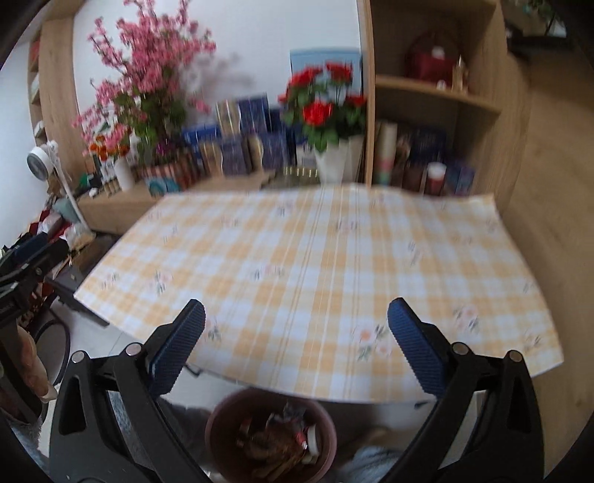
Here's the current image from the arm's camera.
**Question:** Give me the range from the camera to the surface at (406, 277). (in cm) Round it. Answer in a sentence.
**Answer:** The surface at (406, 277) sits 41 centimetres from the camera.

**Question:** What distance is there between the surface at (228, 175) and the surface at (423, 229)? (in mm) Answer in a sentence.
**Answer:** Taking depth into account, the surface at (228, 175) and the surface at (423, 229) are 798 millimetres apart.

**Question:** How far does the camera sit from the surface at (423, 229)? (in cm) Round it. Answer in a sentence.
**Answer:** The camera is separated from the surface at (423, 229) by 52 centimetres.

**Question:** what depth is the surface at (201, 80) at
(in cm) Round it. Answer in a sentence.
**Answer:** Along the camera's viewing axis, the surface at (201, 80) is 87 centimetres out.

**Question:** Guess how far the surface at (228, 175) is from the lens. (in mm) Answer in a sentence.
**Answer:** From the lens, the surface at (228, 175) is about 947 millimetres away.

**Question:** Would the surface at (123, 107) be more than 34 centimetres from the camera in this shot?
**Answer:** yes

